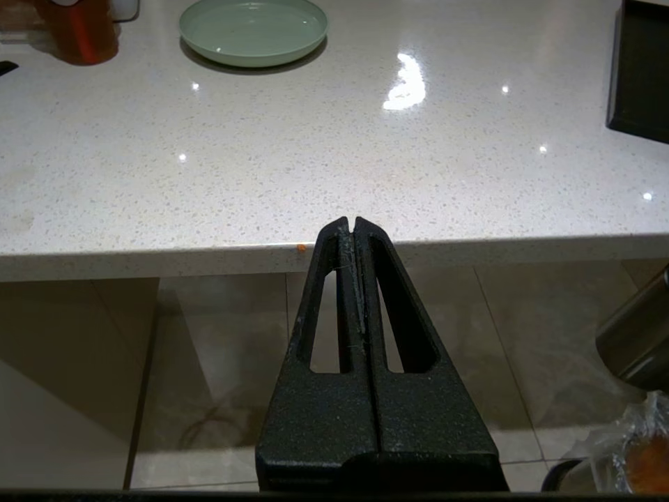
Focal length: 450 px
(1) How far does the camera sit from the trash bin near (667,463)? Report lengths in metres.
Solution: Its depth is about 0.881 metres.
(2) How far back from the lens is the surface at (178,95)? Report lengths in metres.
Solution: 0.527 metres from the camera.
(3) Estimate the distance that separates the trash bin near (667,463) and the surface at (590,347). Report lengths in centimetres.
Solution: I'd say 49.9 centimetres.
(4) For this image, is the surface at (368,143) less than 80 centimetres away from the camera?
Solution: yes
